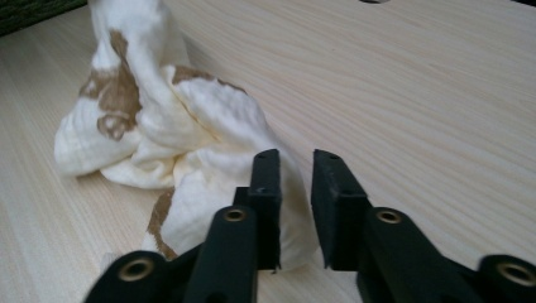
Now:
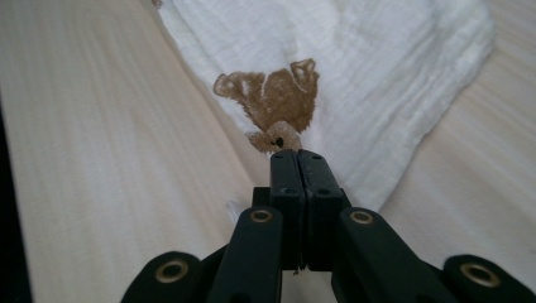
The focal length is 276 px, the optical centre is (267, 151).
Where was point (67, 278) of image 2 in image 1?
out of view
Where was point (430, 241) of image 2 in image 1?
out of view
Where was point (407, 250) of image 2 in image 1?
on the gripper
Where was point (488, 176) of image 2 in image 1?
out of view
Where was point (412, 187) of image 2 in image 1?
out of view
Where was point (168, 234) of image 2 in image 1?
out of view
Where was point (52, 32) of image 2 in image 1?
out of view
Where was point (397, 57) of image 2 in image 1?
hidden
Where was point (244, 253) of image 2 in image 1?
on the gripper
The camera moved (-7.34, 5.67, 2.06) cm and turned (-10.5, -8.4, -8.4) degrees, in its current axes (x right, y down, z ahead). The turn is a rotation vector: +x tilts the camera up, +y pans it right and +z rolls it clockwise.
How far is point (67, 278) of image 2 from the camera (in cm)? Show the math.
Same point in image 1: out of view, so can't triangulate
Depth by eye: about 11.7 cm
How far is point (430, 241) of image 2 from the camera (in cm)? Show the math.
Same point in image 1: out of view, so can't triangulate
Depth by eye: about 11.0 cm
